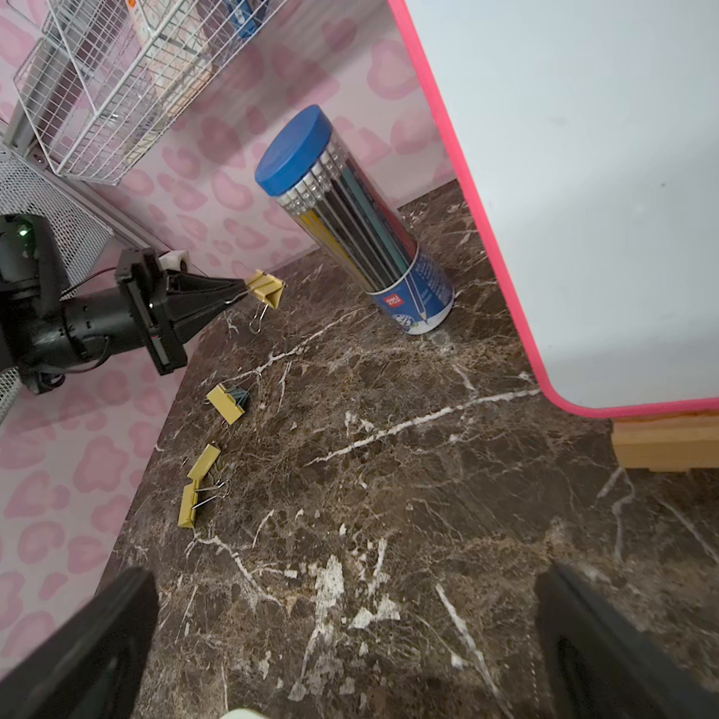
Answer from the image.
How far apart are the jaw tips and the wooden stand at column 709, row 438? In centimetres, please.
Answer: approximately 18.3 centimetres
